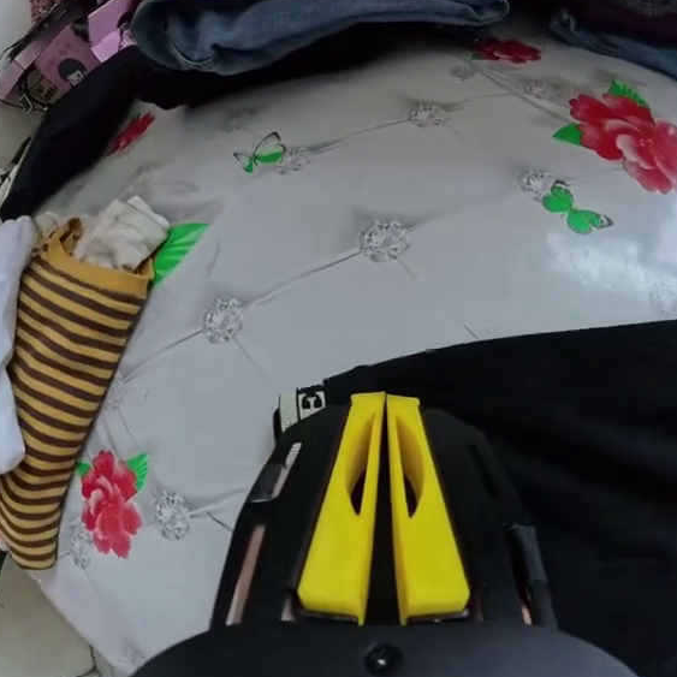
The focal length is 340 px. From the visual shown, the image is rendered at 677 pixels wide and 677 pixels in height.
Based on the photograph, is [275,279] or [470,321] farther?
[275,279]

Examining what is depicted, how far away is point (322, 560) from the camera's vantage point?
0.062m

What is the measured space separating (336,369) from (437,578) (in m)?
0.145

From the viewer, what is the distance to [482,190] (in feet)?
0.691

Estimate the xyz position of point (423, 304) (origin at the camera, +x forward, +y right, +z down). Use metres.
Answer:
(0.193, 0.049, -0.020)

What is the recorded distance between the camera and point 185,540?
0.610 ft

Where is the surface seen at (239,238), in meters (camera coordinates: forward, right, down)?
(0.250, -0.075, -0.076)

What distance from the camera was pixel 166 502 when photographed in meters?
0.199

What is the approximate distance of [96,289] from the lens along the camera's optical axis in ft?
0.736

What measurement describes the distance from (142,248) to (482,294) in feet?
0.850

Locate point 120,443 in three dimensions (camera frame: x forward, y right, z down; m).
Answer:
(0.227, -0.171, 0.072)

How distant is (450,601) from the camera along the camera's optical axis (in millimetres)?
50

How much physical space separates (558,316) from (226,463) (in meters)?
0.217

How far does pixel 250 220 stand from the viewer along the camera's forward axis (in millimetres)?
253

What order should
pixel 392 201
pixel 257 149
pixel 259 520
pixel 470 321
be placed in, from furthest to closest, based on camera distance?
pixel 257 149 > pixel 392 201 > pixel 470 321 > pixel 259 520

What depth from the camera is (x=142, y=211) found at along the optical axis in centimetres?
26.1

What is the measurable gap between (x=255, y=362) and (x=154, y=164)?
294mm

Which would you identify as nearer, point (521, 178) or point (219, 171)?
point (521, 178)

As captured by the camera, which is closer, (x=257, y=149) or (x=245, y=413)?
(x=245, y=413)

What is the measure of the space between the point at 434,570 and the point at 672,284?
0.780ft

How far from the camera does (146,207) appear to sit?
0.870 feet

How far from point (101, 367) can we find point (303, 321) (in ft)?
0.547

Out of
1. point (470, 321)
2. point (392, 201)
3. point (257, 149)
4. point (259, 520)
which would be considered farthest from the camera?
point (257, 149)
